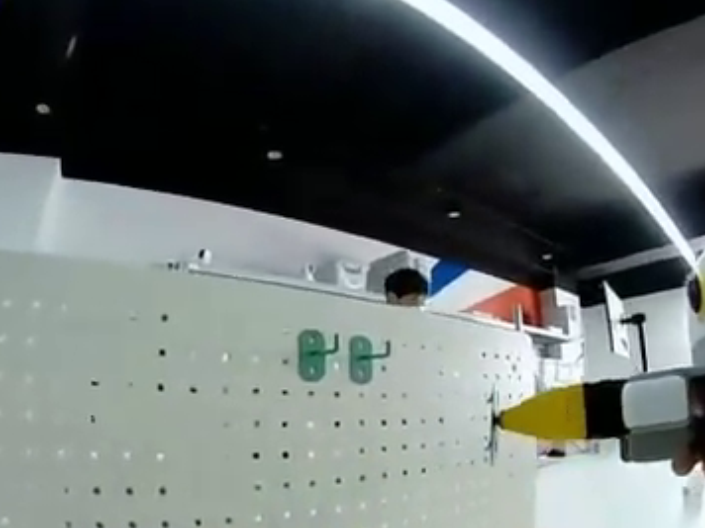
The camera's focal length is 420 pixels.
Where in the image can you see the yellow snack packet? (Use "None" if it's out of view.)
None

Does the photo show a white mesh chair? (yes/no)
no

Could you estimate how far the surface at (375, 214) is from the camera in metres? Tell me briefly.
3.51 m, roughly.

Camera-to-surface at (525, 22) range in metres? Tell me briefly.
1.89 m, roughly.

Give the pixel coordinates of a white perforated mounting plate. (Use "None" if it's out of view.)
(101, 461)

